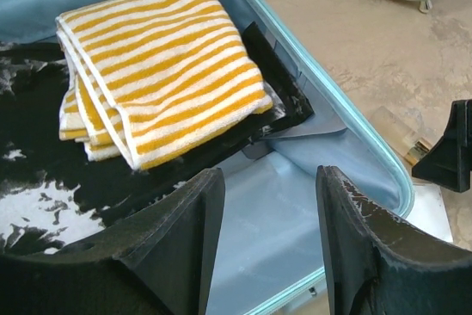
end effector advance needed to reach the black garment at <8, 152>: 4.7 inches
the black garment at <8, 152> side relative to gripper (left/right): left
